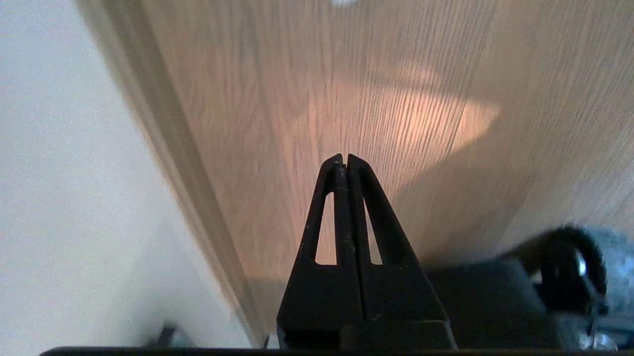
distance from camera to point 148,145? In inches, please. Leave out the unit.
15.5
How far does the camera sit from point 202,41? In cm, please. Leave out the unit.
36.9
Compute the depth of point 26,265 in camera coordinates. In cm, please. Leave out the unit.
25.8
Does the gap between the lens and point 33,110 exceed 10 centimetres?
Yes.
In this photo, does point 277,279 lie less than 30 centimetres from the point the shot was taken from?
No.
